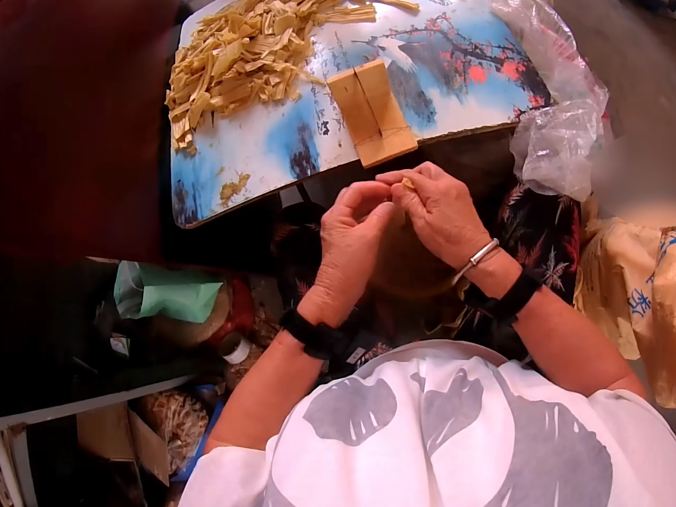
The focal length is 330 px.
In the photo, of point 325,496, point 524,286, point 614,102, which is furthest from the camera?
point 614,102

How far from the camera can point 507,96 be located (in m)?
0.37

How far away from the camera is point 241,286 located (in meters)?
0.92

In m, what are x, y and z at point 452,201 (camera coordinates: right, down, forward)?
(0.110, -0.052, 0.300)

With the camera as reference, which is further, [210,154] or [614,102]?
[614,102]

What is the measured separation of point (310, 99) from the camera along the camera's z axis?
0.44 meters

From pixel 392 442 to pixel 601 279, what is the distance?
0.61 m

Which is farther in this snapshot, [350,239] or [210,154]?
[210,154]

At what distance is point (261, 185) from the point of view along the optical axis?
0.44 metres

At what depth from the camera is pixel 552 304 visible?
25.7 cm

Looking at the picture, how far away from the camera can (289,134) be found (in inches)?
17.18

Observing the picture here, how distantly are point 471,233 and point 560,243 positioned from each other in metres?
0.17

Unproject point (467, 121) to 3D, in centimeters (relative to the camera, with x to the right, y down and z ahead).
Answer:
(16.4, -17.9, 37.8)

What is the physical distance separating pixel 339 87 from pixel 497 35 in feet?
0.91

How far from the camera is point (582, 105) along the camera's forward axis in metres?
0.28

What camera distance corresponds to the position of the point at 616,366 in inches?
8.37

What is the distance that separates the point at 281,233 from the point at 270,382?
0.25m

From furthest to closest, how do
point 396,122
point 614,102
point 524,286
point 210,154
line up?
point 614,102, point 210,154, point 396,122, point 524,286

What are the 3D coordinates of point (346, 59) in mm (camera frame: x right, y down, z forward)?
(4, -299, 434)

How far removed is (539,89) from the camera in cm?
35.7

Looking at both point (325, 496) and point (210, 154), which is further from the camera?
point (210, 154)

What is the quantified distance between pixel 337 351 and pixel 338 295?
69 millimetres

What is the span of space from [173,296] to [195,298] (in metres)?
0.07
